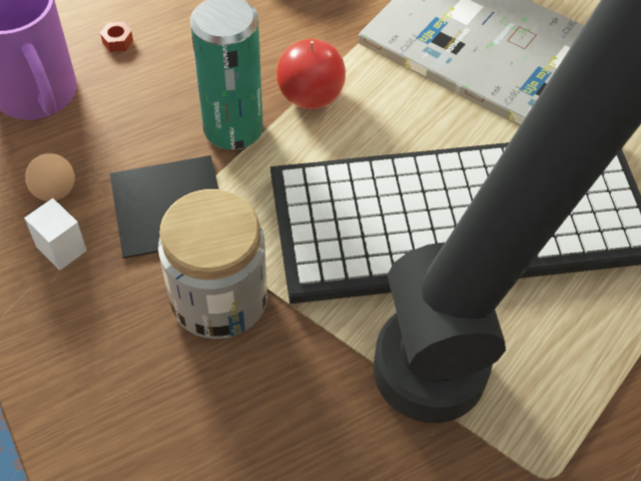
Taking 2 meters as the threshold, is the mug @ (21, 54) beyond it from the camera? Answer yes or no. no
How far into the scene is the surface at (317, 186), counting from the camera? Along the camera's viewing axis, the surface at (317, 186) is 0.788 meters out.
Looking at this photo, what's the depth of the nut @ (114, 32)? Relative to the camera, the nut @ (114, 32) sits at a depth of 0.905 meters.
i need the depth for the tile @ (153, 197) Along the camera's viewing axis, the tile @ (153, 197) is 0.797 meters out.
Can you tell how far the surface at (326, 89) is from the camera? From where the picture was taken, the surface at (326, 89) is about 0.822 meters away.
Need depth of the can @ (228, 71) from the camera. From the viewpoint of this photo, the can @ (228, 71) is 0.745 meters away.
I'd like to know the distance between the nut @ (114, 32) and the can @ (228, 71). As the crow flies, the nut @ (114, 32) to the can @ (228, 71) is 0.213 meters.
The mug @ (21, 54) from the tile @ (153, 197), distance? The Euclidean distance from the mug @ (21, 54) to the tile @ (153, 197) measures 0.161 meters.
